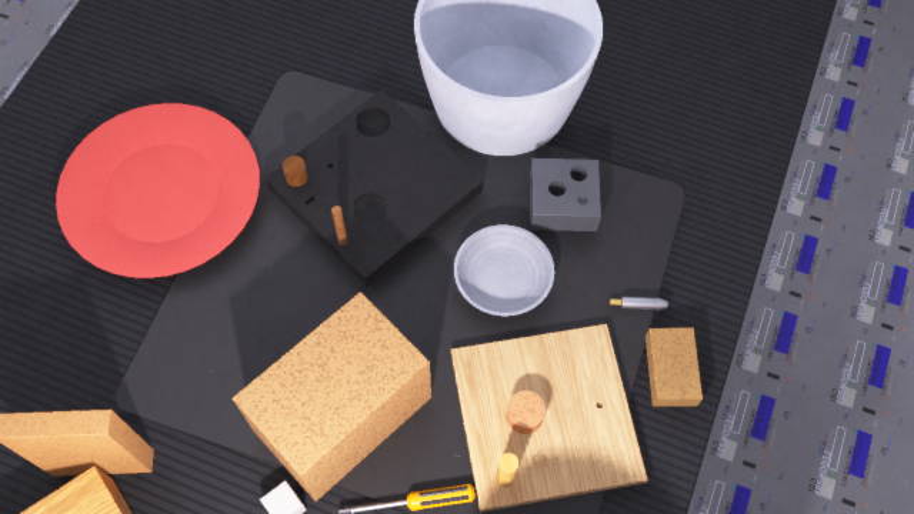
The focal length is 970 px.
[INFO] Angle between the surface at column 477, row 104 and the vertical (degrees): 4
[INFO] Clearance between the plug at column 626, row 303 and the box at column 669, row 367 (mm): 24
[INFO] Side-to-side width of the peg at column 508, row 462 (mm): 15
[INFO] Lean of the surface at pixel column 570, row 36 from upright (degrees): 9
